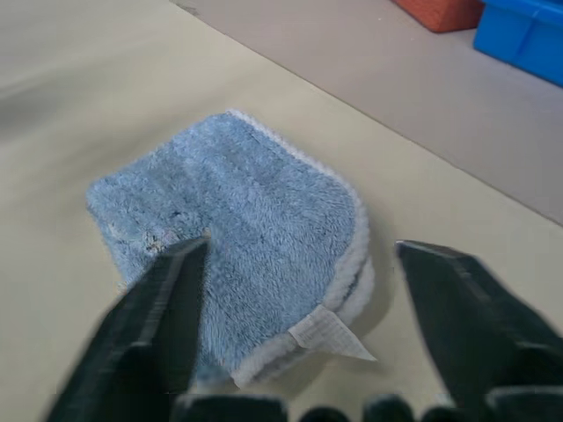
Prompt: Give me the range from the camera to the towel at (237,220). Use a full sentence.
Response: In camera coordinates, the towel at (237,220) has a depth of 18.2 cm.

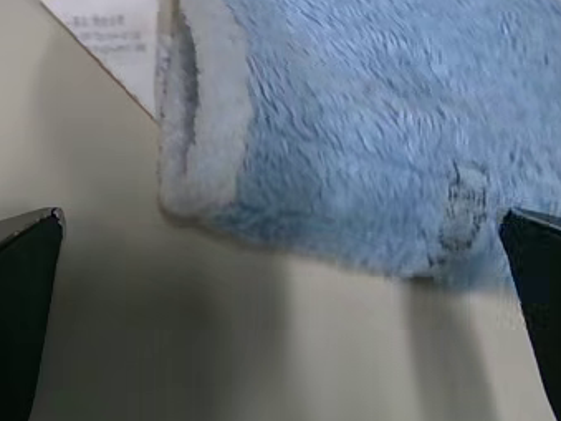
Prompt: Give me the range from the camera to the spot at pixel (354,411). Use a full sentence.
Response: In camera coordinates, the spot at pixel (354,411) has a depth of 11.6 cm.

